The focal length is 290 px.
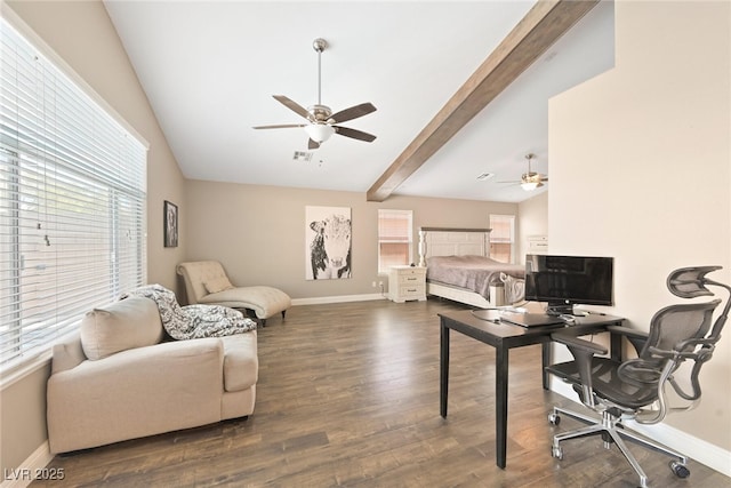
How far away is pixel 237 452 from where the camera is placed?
175 centimetres

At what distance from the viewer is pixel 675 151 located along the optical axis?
1.83m

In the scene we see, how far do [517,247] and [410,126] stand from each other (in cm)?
553

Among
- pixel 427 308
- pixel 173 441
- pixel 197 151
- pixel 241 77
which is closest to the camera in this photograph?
pixel 173 441

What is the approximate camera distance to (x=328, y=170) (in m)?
5.23

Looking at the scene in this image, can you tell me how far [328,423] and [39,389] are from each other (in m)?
1.63

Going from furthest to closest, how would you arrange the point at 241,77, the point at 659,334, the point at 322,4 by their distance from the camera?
the point at 241,77 → the point at 322,4 → the point at 659,334

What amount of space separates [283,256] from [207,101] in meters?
3.10

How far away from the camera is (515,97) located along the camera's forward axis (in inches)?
144

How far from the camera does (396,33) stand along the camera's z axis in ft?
8.61

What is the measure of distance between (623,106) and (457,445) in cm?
256

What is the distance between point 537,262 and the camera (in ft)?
7.25

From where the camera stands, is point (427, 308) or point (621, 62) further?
point (427, 308)

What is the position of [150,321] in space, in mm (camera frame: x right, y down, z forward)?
(-1601, 578, 2193)

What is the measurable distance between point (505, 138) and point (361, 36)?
9.84 feet

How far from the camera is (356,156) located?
4758 millimetres

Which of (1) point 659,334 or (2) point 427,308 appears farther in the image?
(2) point 427,308

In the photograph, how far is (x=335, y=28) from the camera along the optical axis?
2.51 metres

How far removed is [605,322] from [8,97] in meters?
3.65

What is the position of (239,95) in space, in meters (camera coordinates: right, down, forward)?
(-1.39, -1.64, 3.25)

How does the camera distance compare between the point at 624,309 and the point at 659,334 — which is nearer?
the point at 659,334

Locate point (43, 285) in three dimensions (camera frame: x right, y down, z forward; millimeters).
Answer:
(-1858, 238, 1704)

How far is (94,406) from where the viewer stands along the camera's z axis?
5.49ft
